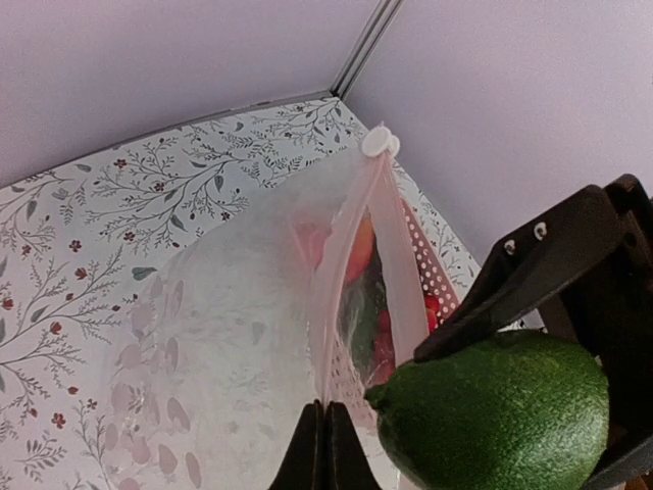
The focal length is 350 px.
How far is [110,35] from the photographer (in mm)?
318

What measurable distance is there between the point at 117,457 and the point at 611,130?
82.3 cm

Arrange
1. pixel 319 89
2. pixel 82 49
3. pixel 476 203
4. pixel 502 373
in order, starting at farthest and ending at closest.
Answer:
pixel 319 89 > pixel 476 203 > pixel 82 49 > pixel 502 373

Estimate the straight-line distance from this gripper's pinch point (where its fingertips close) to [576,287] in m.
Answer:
0.11

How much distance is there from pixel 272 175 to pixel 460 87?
1.300ft

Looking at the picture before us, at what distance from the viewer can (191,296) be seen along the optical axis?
37.9 centimetres

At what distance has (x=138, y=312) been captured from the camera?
36.3 cm

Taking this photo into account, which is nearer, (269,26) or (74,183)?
(74,183)

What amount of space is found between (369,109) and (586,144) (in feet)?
1.56

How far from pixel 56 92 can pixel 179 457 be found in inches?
17.90

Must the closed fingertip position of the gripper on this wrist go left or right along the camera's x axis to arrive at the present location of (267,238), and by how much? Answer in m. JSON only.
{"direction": "left", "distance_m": 0.065}

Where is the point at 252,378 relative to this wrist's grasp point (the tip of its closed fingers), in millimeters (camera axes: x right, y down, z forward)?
(-72, 87, 236)

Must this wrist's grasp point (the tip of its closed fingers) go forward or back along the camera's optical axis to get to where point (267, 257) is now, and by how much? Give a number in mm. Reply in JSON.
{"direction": "forward", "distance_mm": 295}

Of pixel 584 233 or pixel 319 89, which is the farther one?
pixel 319 89

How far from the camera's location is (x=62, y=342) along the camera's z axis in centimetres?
30.5

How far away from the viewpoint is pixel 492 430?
2.79 inches

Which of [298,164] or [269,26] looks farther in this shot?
[298,164]

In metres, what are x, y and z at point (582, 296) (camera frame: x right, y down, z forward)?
(0.105, 0.023, 0.113)

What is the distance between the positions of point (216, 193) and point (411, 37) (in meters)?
0.50

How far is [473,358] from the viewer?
0.09 m

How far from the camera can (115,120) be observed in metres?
0.44

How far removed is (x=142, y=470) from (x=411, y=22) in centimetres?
84.1

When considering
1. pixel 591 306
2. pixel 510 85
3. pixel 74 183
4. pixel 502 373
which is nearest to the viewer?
pixel 502 373

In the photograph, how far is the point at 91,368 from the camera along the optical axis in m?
0.31

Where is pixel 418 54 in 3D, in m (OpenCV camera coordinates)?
(0.194, -0.378, 0.620)

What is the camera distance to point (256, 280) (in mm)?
375

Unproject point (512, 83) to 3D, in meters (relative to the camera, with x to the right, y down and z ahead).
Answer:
(0.339, -0.281, 0.516)
